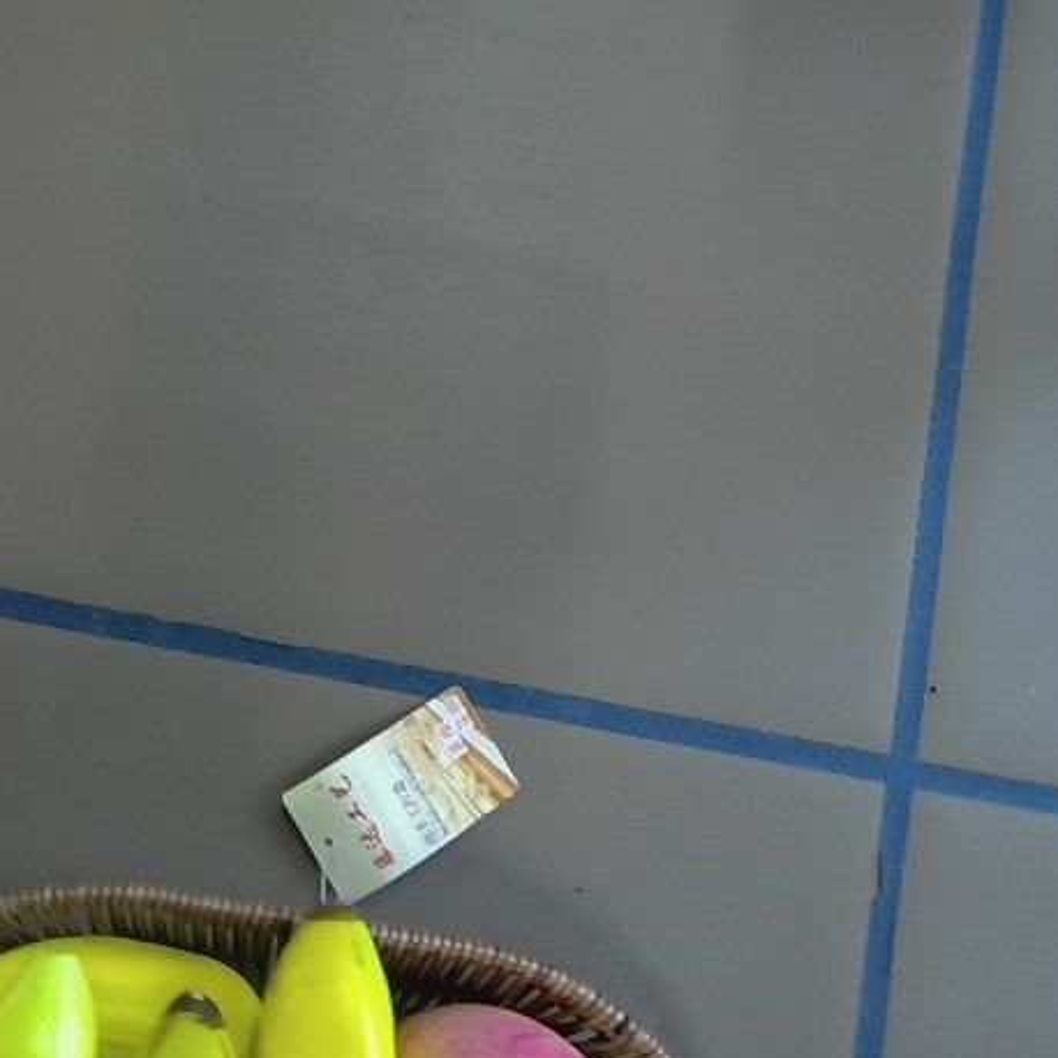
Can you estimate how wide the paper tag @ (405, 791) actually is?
4.2 cm
